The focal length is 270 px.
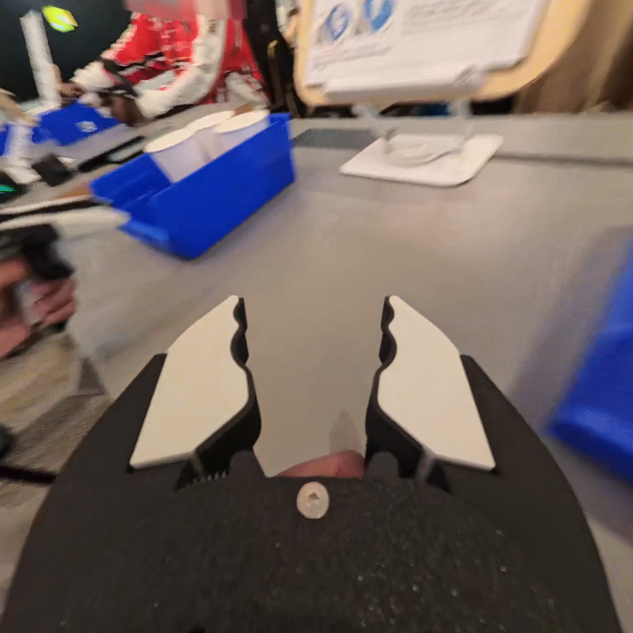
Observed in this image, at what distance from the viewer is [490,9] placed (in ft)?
0.870

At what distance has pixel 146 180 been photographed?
48.5 cm

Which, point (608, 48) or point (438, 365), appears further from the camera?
point (608, 48)

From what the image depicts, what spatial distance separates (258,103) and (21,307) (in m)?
1.423

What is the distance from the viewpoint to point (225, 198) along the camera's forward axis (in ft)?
1.346

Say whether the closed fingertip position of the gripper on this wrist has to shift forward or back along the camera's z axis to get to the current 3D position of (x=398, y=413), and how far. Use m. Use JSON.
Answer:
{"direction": "back", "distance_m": 0.074}

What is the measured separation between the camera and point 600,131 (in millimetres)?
398

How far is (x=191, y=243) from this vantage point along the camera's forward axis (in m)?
0.394

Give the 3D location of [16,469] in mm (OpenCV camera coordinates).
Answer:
(-662, 337, 586)

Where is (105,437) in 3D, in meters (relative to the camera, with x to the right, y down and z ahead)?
(-0.050, 0.029, 0.064)

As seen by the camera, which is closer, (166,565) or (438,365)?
(166,565)

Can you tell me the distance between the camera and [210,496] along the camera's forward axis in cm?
5.0

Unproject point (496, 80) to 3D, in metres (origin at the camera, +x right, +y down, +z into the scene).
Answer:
(0.188, -0.248, 0.279)

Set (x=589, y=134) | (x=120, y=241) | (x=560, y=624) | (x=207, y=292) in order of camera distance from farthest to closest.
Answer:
(x=120, y=241) → (x=589, y=134) → (x=207, y=292) → (x=560, y=624)

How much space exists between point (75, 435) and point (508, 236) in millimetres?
1606

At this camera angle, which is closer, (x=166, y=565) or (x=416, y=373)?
(x=166, y=565)

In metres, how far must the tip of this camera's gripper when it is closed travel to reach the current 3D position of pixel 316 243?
0.241

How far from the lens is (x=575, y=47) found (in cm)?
93.2

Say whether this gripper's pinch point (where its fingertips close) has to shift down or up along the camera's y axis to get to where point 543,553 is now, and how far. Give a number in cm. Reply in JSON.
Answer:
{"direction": "down", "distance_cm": 5.1}

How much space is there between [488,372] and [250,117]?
1.652ft

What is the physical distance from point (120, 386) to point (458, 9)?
529mm

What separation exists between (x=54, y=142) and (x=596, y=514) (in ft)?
6.534

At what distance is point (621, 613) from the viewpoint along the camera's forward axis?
122mm

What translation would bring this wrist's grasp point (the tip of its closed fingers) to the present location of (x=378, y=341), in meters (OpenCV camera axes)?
(0.058, 0.032, 0.101)

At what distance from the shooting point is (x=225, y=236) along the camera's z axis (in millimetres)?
435

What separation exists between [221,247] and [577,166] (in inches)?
19.97

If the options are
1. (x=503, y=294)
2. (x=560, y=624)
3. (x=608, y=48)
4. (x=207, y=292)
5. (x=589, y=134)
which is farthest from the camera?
(x=608, y=48)
